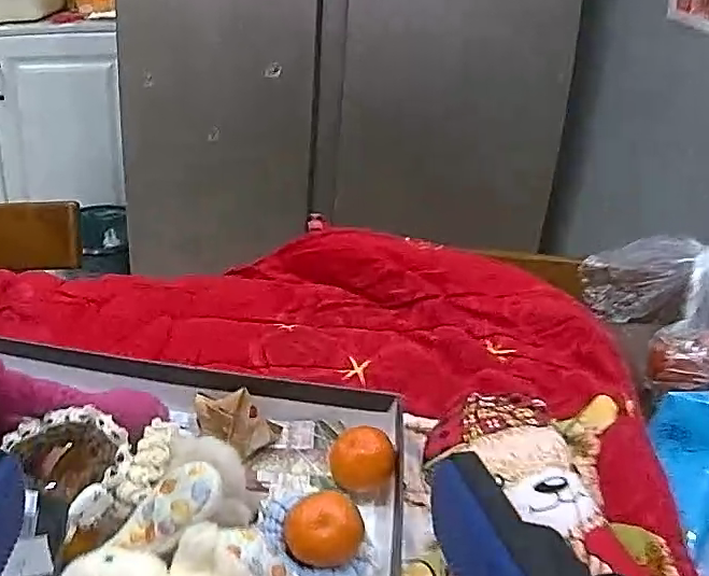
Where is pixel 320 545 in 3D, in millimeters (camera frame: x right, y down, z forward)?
(-13, 124, 304)

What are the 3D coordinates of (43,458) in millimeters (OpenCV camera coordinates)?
(-151, 86, 294)

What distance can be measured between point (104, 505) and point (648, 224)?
1025 millimetres

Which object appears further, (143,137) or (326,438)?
(143,137)

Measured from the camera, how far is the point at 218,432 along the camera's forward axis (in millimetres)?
371

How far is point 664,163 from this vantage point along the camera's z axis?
1.001m

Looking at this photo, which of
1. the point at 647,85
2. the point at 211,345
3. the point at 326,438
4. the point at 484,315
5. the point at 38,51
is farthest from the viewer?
the point at 38,51

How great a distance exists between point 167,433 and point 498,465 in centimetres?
19.8

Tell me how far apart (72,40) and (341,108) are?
2.592 feet

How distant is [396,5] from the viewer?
1134 mm

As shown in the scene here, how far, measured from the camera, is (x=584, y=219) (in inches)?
51.14

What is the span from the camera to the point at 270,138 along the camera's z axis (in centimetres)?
126.1

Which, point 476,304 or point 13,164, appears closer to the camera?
point 476,304

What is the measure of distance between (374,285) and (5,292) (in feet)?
1.024

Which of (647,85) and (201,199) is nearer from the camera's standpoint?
(647,85)

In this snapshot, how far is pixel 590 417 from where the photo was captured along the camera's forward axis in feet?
1.435

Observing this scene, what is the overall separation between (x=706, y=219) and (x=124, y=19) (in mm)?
1058

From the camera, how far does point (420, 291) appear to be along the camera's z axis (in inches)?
21.42

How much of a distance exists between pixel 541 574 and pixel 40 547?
0.839 ft

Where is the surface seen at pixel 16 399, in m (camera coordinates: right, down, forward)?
(-0.172, 0.059, 0.305)

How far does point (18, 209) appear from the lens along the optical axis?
2.038 feet

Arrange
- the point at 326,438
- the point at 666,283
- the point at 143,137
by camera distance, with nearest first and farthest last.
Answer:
the point at 326,438 < the point at 666,283 < the point at 143,137

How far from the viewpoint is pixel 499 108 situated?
1246 mm
